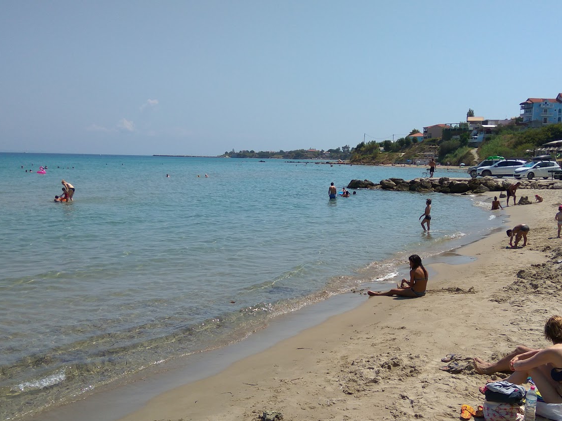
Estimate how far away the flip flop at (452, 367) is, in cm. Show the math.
Edges: (439, 369), (469, 364)
Actual span ≈ 32.8 cm
Span in pixels = √((469 − 439)² + (369 − 364)²) = 30 px
Focal length ≈ 490 px
Depth = focal length × actual span / span in pixels = 490 × 32.8 / 30 = 535.7 cm
